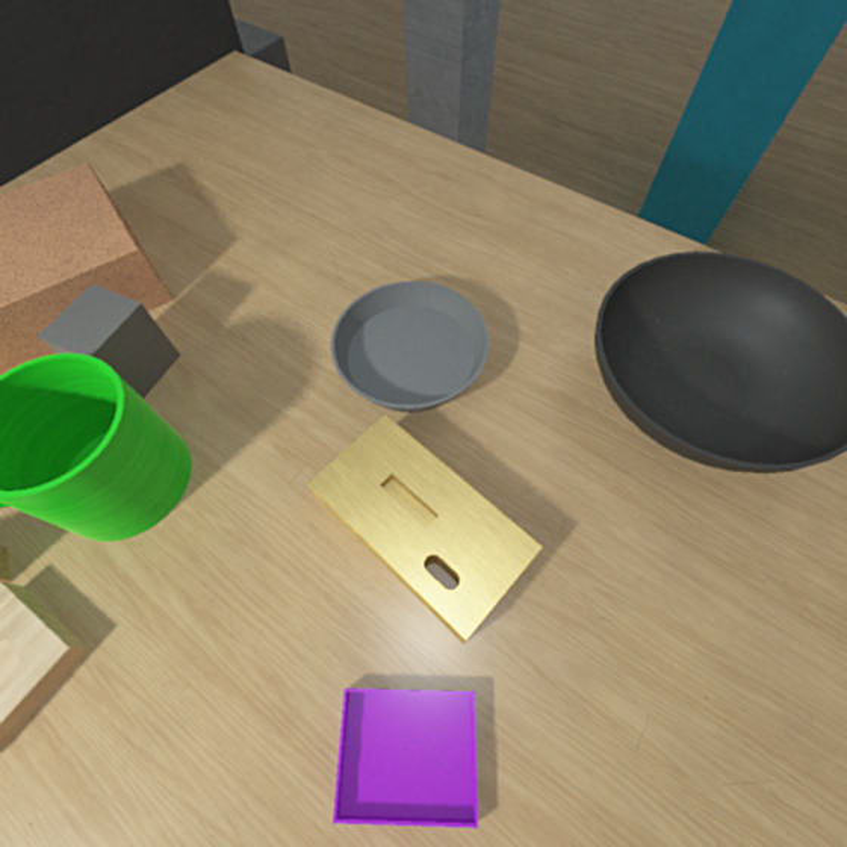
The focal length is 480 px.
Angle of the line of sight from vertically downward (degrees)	28
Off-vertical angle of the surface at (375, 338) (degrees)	90
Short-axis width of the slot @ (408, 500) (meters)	0.010
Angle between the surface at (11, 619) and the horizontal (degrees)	0
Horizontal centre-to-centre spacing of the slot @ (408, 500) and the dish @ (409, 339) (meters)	0.116
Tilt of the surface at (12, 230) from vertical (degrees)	90
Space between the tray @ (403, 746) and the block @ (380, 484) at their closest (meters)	0.022
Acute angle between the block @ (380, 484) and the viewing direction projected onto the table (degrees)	45
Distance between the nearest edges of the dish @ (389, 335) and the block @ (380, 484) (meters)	0.006
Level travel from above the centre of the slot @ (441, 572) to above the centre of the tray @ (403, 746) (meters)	0.084
